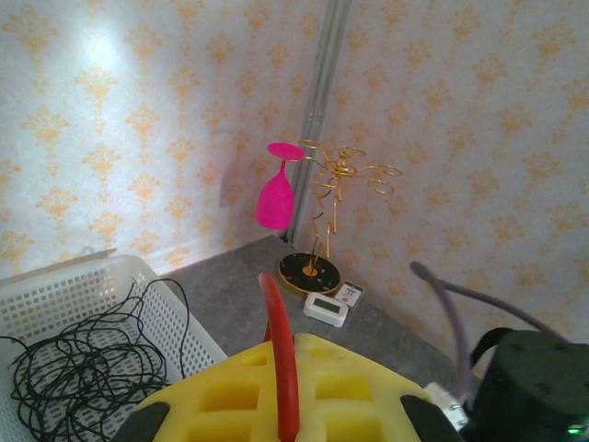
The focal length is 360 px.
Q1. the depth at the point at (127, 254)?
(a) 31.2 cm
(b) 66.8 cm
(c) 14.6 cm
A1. b

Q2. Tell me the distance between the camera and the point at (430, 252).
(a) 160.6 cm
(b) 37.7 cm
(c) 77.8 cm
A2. c

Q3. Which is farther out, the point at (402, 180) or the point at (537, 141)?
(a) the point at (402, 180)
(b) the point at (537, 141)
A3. a

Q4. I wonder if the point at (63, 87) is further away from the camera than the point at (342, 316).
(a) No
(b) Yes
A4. a

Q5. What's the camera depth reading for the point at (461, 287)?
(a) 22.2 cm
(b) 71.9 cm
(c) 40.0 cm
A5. b

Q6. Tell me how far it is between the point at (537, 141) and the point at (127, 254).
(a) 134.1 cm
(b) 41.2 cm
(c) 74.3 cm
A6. c

